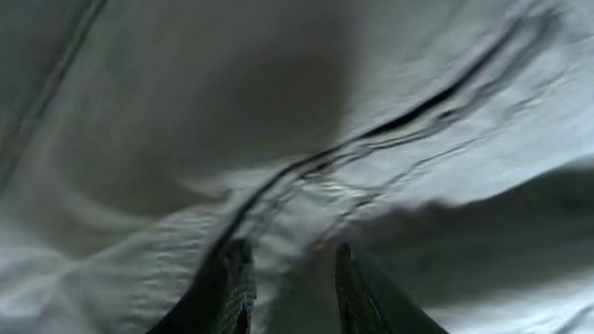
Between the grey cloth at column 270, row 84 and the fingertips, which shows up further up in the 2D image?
the grey cloth at column 270, row 84
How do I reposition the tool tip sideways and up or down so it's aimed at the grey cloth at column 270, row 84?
5 mm left and 37 mm up
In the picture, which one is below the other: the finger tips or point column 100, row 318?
point column 100, row 318
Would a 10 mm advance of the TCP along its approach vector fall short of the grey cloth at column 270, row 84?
yes
